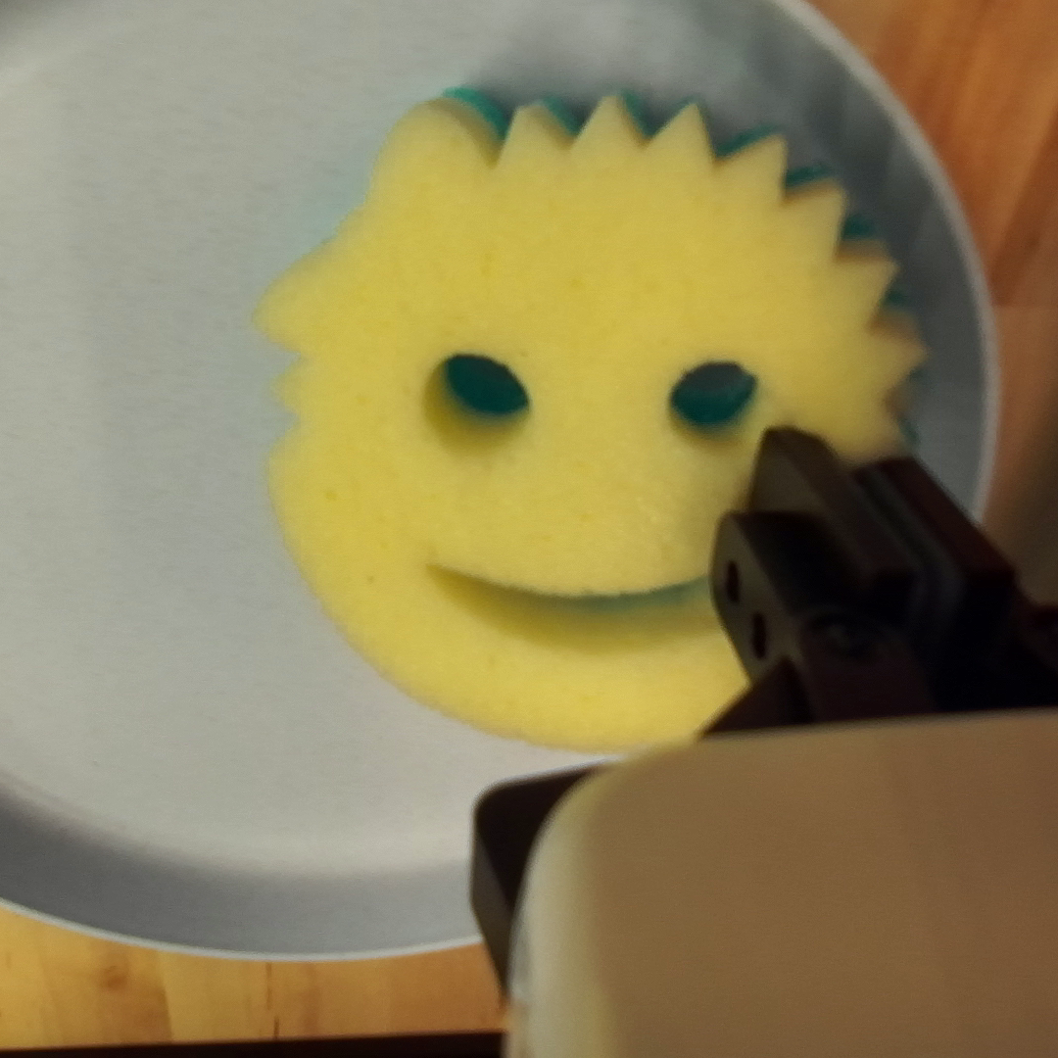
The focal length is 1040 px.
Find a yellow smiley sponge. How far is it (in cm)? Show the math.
Location: (581, 307)
Edge pixels: (386, 676), (720, 153)
Size in pixels = √((720 − 386)² + (676 − 153)²) = 621 px
True size ≈ 9.5 cm
Depth = focal length × true size ÷ size in pixels = 1040 × 9.5 ÷ 621 = 15.9 cm
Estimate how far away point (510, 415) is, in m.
0.164
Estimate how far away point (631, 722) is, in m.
0.170
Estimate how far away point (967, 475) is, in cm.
19.5
